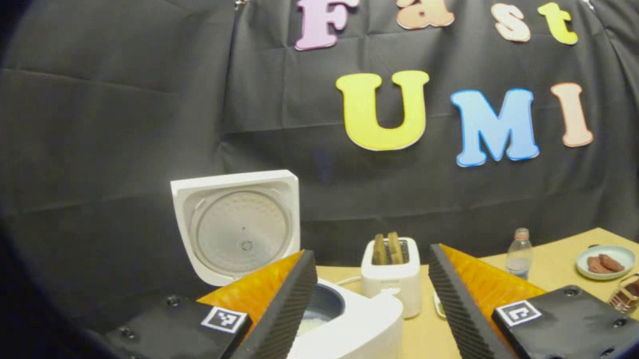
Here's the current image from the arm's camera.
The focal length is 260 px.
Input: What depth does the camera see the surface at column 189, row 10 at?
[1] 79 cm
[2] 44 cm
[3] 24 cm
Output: 1
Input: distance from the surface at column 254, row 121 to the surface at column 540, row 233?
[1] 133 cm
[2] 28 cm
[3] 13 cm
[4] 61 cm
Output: 1
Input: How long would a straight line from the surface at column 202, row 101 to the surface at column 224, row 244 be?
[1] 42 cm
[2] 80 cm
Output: 2
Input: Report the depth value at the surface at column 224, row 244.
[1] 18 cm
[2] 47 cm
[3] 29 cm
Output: 2
